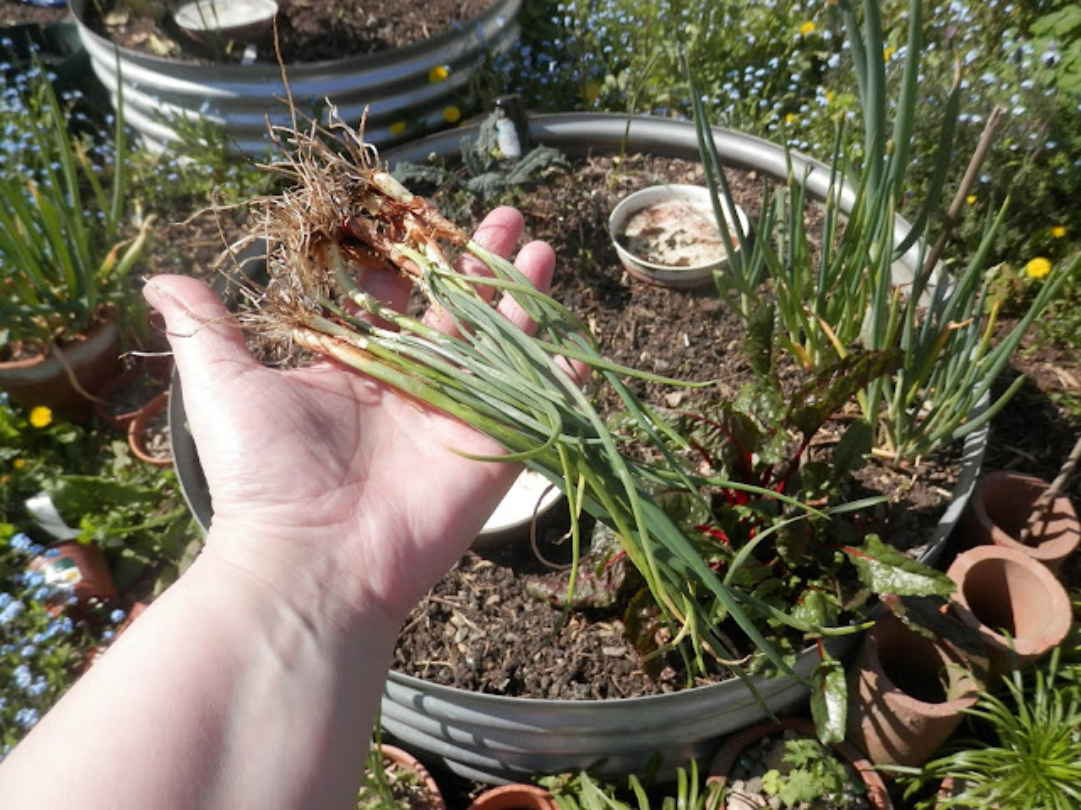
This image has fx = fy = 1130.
Quick check: width of the terracotta flower pot seen at (x=906, y=694)? (Unit: meters) Format: JSON

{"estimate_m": 0.082}

Which is nearer in depth, the curved metal trough rim seen at (x=669, y=147) or the terracotta flower pot seen at (x=906, y=694)? Format: JSON

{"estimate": "terracotta flower pot"}

What is the length of the curved metal trough rim seen at (x=669, y=147) at its widest or tallest, whichever is longer? (Unit: meters) Format: JSON

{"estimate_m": 0.635}

